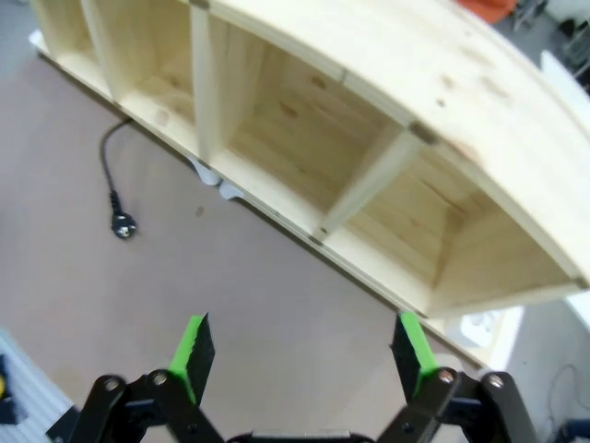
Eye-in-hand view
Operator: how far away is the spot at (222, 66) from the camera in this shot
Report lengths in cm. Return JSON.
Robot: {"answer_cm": 29.6}
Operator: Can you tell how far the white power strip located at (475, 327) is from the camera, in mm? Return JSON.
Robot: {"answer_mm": 437}
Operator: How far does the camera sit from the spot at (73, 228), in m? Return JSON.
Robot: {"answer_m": 0.437}
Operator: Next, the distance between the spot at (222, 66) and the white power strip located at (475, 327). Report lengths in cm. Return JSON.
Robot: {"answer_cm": 47.9}
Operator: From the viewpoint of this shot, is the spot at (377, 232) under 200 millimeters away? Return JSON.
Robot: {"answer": false}
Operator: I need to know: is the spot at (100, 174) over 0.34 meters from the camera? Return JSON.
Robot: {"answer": true}
